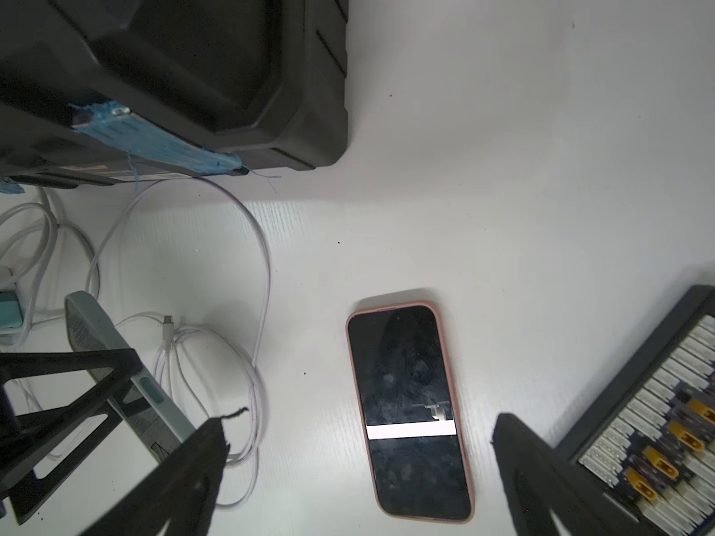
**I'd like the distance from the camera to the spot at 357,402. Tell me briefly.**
The spot at 357,402 sits 25.1 cm from the camera.

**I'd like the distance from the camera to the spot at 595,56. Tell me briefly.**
The spot at 595,56 sits 18.8 cm from the camera.

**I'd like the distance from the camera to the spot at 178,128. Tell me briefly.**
The spot at 178,128 sits 14.5 cm from the camera.

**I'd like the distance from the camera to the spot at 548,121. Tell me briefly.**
The spot at 548,121 sits 19.8 cm from the camera.

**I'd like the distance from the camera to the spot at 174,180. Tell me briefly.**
The spot at 174,180 sits 31.6 cm from the camera.

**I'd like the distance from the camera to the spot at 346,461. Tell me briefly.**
The spot at 346,461 sits 25.5 cm from the camera.

